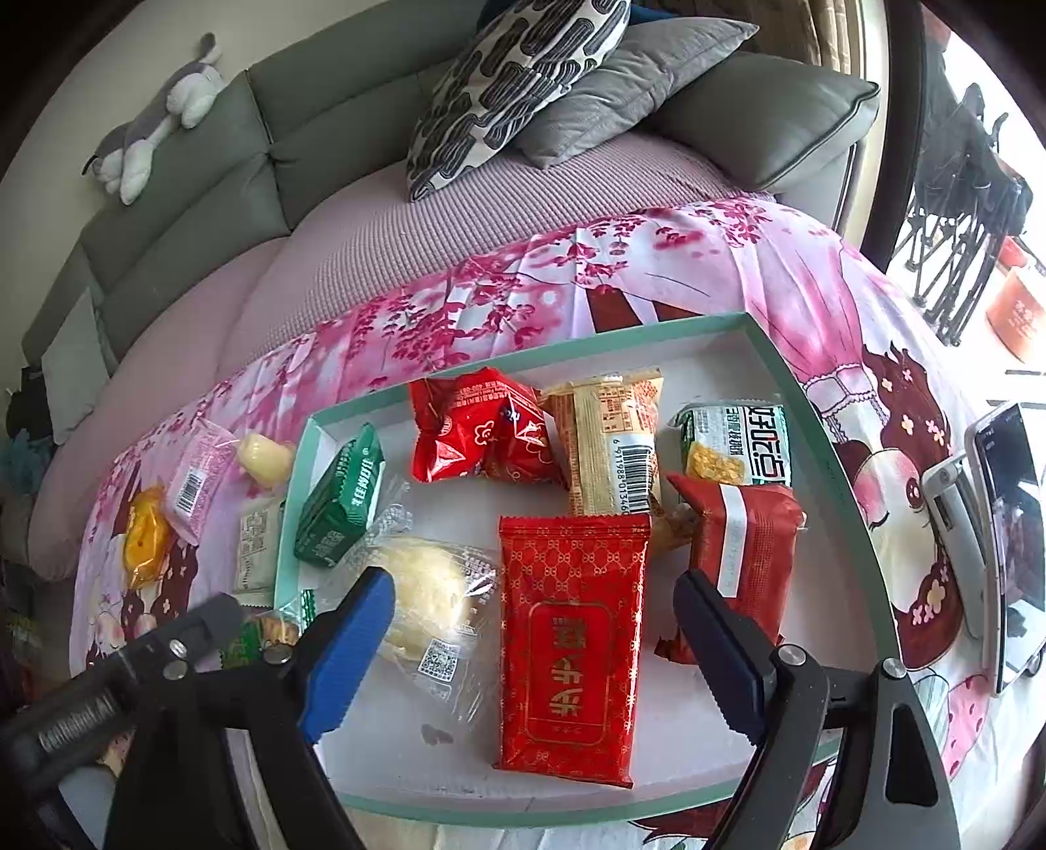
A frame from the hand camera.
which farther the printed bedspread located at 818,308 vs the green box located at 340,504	The printed bedspread
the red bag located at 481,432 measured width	63mm
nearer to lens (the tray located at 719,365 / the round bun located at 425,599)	The round bun
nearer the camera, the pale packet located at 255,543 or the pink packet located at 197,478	The pale packet
